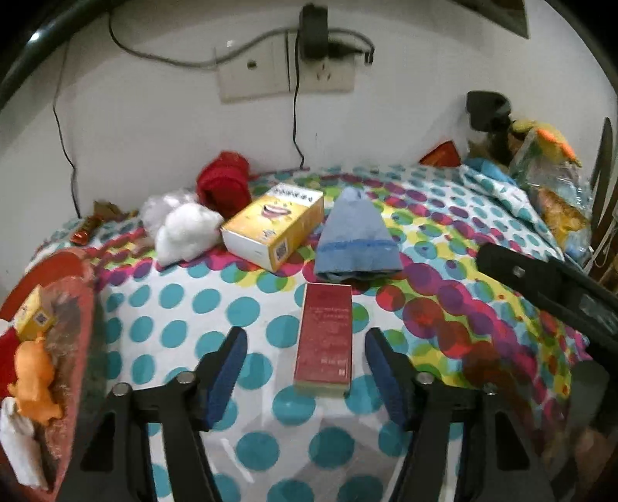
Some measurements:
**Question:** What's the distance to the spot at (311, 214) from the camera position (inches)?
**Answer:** approx. 8.2 in

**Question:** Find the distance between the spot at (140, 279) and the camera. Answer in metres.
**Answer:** approx. 0.188 m

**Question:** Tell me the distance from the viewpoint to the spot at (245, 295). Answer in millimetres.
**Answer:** approx. 174 mm

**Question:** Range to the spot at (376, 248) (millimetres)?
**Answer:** approx. 157 mm

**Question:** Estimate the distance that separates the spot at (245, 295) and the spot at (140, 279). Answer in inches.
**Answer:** approx. 4.5 in

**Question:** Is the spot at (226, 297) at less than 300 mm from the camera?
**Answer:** yes

